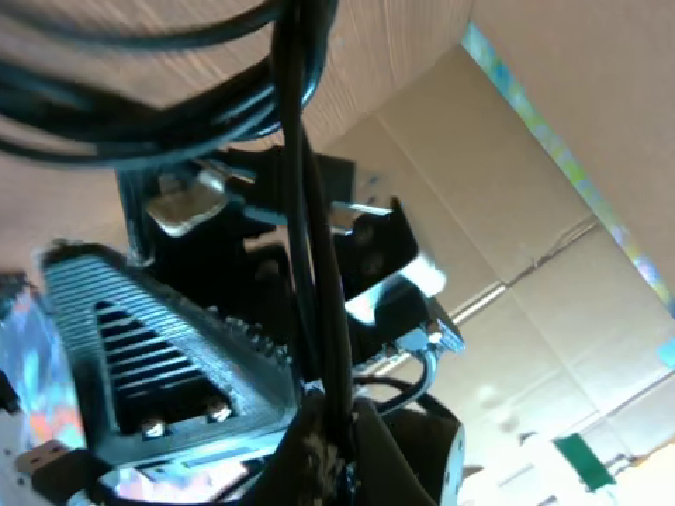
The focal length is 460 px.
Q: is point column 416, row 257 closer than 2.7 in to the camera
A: no
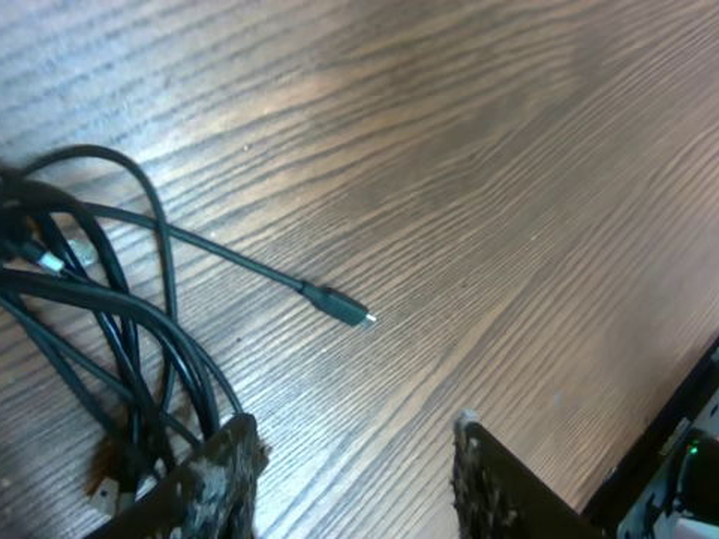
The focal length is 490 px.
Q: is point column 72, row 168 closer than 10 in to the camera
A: yes
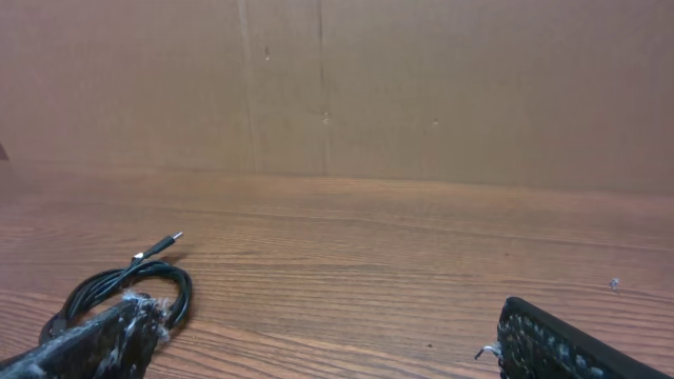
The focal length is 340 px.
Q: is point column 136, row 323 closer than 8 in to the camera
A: yes
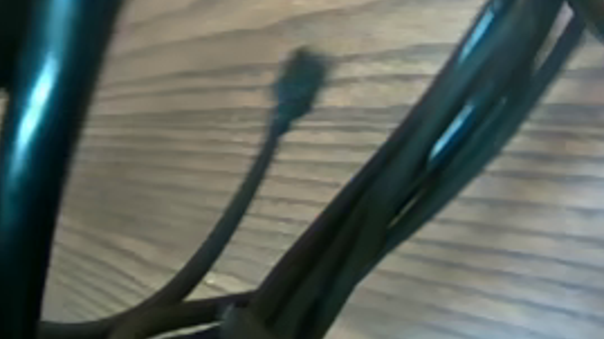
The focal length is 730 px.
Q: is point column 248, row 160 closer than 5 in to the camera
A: no
